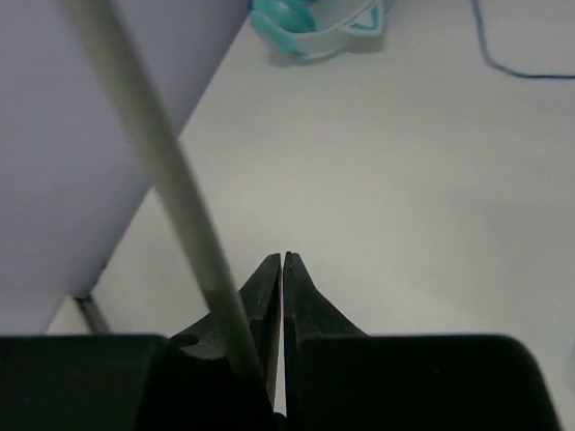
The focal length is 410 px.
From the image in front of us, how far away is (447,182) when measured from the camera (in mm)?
316

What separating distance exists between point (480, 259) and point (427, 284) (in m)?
0.041

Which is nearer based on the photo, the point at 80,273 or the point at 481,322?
the point at 481,322

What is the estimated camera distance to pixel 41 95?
0.594 metres

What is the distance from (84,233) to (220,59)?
38.0cm

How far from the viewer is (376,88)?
406mm

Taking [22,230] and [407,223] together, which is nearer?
[407,223]

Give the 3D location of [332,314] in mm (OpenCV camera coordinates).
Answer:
(10, 22, 90)

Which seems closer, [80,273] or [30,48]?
[30,48]

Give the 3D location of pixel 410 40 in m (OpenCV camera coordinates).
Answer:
(0.123, -0.174, 0.400)

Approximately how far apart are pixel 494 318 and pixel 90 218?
2.071 ft

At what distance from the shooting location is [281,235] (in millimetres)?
417

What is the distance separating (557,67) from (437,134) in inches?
3.77

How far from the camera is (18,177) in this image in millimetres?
609

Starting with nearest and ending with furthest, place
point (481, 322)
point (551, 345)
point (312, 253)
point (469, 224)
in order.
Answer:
point (551, 345) < point (481, 322) < point (469, 224) < point (312, 253)

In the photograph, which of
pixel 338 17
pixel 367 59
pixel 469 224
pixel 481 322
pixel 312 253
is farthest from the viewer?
pixel 338 17

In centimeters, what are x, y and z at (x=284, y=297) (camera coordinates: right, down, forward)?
(-0.1, 2.0, 10.2)

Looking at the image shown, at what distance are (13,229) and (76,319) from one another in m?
0.166

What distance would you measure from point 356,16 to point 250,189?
0.221 metres

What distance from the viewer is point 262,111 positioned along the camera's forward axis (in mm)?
525

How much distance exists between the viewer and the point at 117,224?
714 mm

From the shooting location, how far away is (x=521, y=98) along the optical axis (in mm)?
301

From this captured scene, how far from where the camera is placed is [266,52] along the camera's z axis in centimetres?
57.7
